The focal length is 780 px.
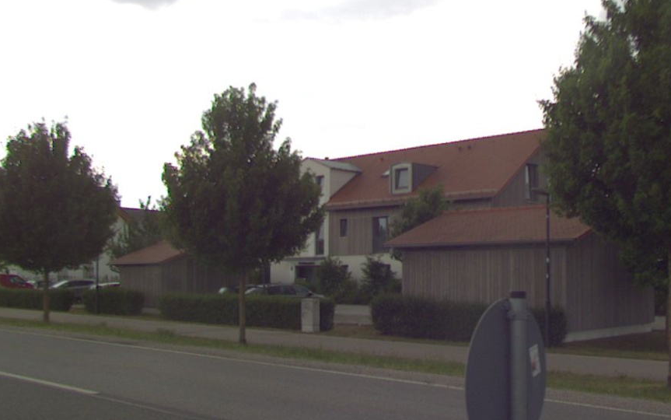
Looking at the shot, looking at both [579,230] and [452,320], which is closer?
[579,230]

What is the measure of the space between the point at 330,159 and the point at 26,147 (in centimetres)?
3046

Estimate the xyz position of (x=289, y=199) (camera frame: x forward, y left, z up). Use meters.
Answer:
(20.79, 1.18, 0.27)

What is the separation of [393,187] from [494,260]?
23.8 meters

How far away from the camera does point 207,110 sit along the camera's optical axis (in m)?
20.7

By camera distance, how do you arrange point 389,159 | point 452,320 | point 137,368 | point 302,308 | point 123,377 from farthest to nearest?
point 389,159
point 302,308
point 452,320
point 137,368
point 123,377

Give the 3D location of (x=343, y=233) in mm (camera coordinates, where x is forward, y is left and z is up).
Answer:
(49519, -589, -1474)

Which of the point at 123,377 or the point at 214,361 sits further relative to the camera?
the point at 214,361

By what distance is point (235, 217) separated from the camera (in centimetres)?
1909

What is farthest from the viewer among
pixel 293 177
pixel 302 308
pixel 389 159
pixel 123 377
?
pixel 389 159

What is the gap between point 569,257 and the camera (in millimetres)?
21402

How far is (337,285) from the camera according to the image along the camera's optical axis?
46.6m

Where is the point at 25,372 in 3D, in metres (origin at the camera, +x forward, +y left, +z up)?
(11.35, 4.40, -2.26)

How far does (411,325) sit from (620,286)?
6616 mm

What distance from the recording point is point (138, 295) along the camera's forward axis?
3648cm

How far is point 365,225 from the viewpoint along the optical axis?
47748 mm

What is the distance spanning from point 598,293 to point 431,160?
87.2 feet

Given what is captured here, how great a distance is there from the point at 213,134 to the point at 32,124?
12.1m

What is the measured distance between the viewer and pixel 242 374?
11059 mm

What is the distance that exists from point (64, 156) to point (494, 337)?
1687 cm

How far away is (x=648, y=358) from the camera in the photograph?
55.5 feet

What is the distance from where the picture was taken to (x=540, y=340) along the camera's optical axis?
2076 cm
